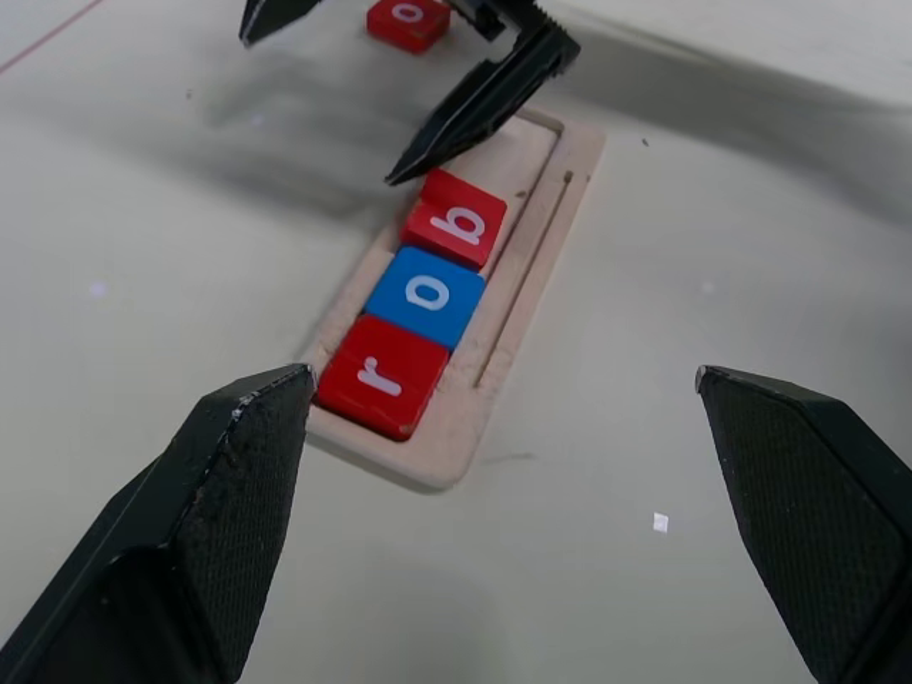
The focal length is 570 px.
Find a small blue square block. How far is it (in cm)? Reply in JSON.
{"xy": [425, 295], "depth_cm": 18.3}
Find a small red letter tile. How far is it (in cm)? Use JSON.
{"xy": [381, 376], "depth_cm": 16.7}
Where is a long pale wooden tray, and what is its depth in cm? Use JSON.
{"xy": [539, 160], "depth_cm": 22.7}
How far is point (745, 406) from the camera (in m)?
0.087
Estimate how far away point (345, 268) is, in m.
0.192
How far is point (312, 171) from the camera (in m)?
0.212
